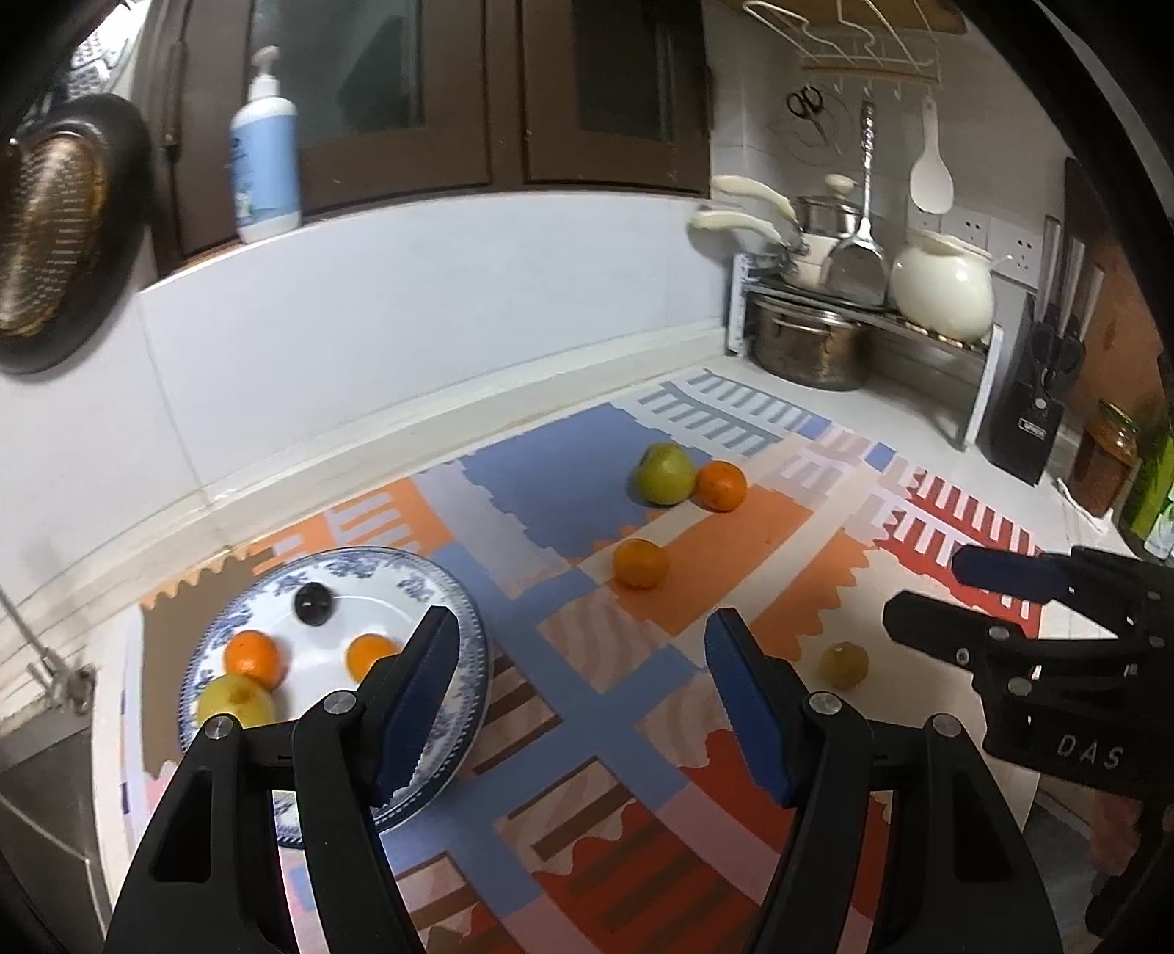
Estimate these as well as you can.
Input: What's the actual width across the yellow-green fruit at column 666, row 475, in centimeters? Leave out the unit.
Output: 4.5
Input: what is distance of the cream kettle at column 939, row 282 to the camera
(Unit: centimeters) Leave out the unit.
Output: 35.7
Input: closest to cam between the blue-patterned plate and the yellow-green fruit at column 666, row 475?
Output: blue-patterned plate
